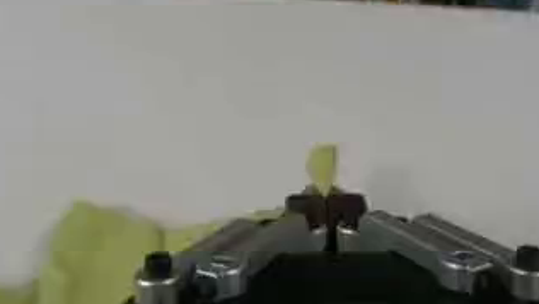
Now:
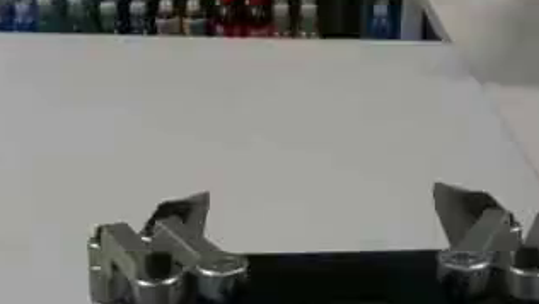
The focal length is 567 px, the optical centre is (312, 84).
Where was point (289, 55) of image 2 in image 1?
[473, 41]
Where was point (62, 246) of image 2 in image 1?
out of view
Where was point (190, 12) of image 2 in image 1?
out of view
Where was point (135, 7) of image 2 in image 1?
out of view
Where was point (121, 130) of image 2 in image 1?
[208, 212]
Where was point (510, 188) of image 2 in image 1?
out of view
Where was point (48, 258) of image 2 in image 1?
out of view
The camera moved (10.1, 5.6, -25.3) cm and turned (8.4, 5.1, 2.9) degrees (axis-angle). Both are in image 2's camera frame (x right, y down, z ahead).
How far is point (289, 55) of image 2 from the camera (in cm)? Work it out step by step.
In image 1: (473, 41)
Lens distortion: small
Corrected for the turn = (473, 41) rotated by (-8.4, -5.1, -2.9) degrees = (419, 118)
Parallax in x = 419 - 289 = 130 px
Pixels from centre = 419 - 312 = 107 px
Depth = (focal length * move right - pixels from centre * move ahead) / parallax = (567 * 10.1 - 107 * (-25.3)) / 130 = (5726.7 - (-2707.1)) / 130 = 8433.8 / 130 = 64.9 cm
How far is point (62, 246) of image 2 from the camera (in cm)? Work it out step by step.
In image 1: out of view, so can't triangulate
Estimated depth ~ 36.2 cm
